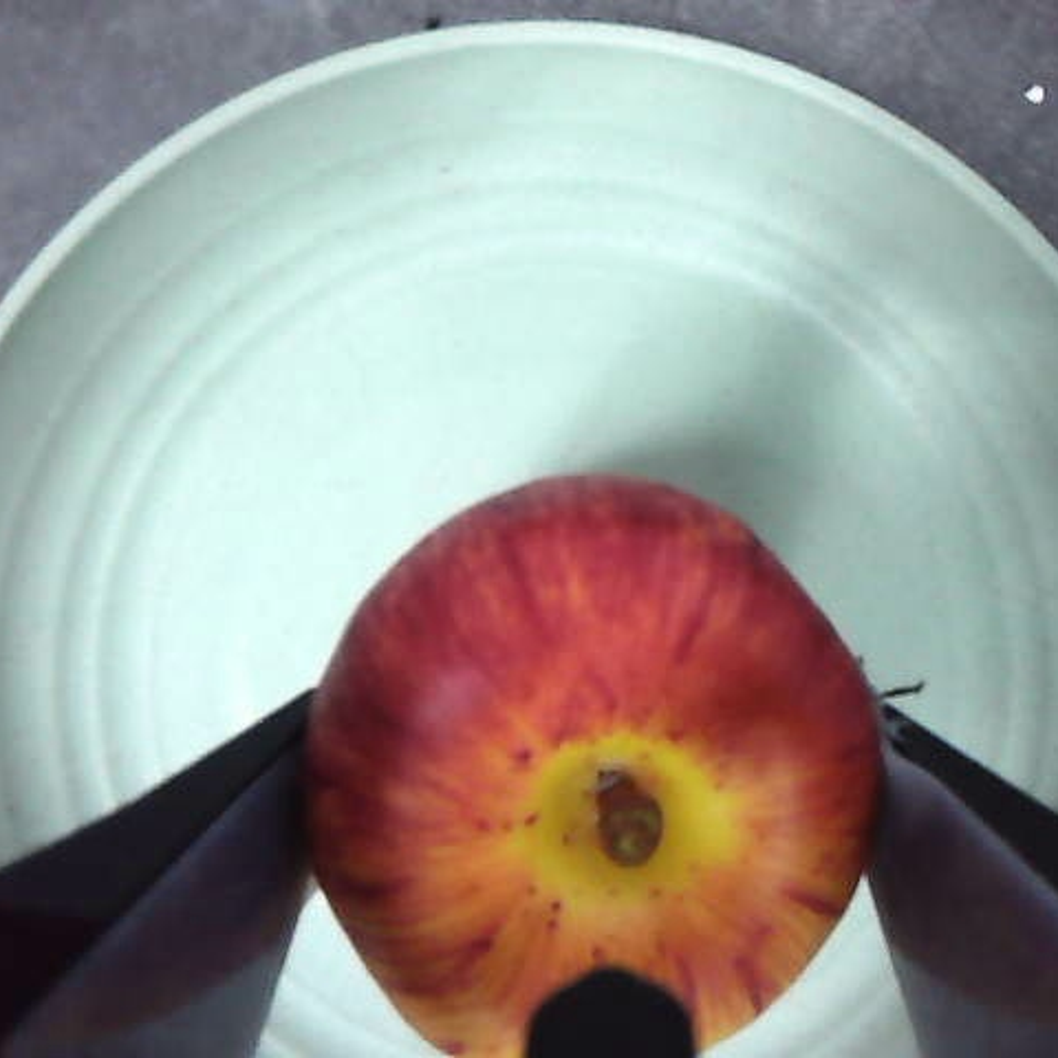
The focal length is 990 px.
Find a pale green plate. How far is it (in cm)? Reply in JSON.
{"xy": [452, 265], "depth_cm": 16.9}
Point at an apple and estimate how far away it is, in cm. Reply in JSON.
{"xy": [594, 737], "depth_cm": 9.4}
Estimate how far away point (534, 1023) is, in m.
0.069
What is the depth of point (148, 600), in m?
0.164
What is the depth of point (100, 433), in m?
0.158
